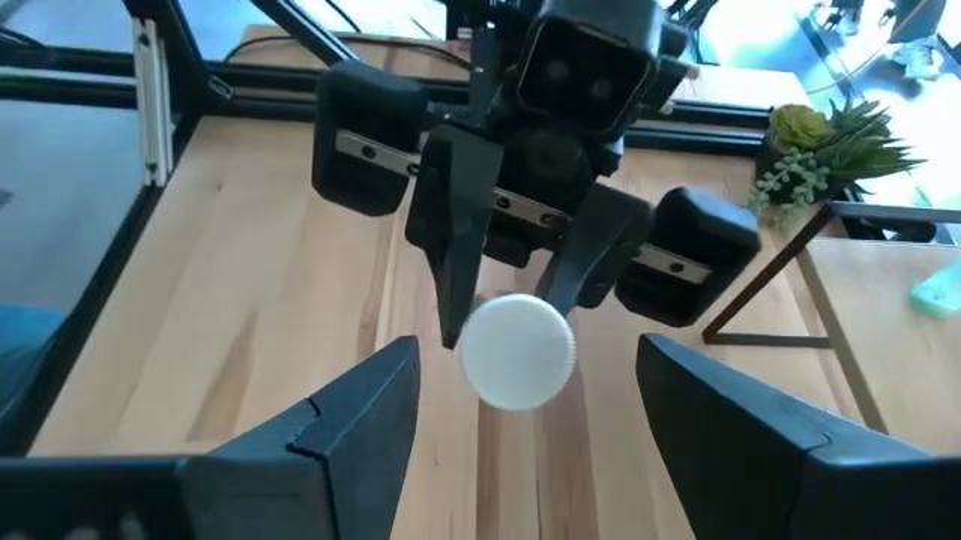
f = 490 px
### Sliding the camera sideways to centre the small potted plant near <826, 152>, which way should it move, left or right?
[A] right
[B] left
A

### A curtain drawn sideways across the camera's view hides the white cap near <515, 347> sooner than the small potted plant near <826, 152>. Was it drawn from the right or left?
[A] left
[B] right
A

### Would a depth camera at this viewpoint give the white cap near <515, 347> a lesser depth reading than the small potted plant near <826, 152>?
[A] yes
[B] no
A

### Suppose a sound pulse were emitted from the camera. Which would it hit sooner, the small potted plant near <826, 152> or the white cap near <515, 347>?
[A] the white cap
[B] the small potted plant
A

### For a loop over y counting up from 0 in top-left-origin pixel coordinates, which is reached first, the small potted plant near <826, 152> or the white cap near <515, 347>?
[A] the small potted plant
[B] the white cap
A

